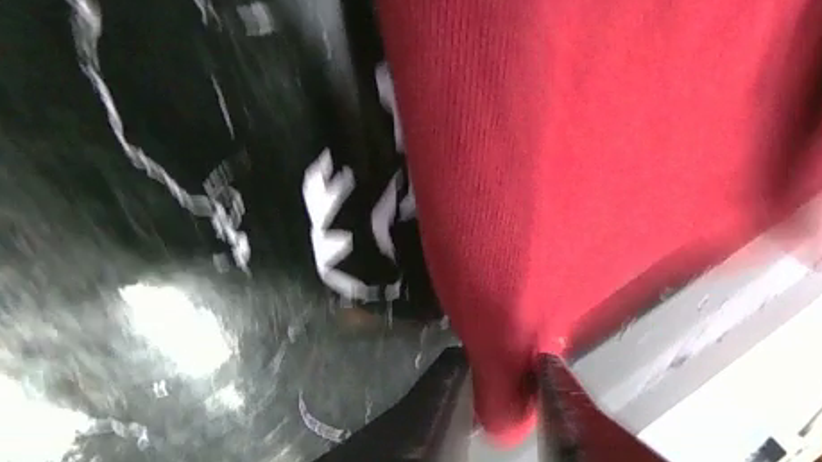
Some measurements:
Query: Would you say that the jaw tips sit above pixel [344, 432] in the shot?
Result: Yes.
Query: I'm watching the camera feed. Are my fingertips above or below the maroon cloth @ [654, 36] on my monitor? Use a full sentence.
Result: In the picture, the fingertips are below the maroon cloth @ [654, 36].
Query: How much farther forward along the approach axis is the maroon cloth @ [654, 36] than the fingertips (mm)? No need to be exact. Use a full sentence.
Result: Counting only the direction the gripper points, the maroon cloth @ [654, 36] is ahead of the jaw tips by 16 millimetres.
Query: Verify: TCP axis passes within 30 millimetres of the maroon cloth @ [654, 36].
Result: no
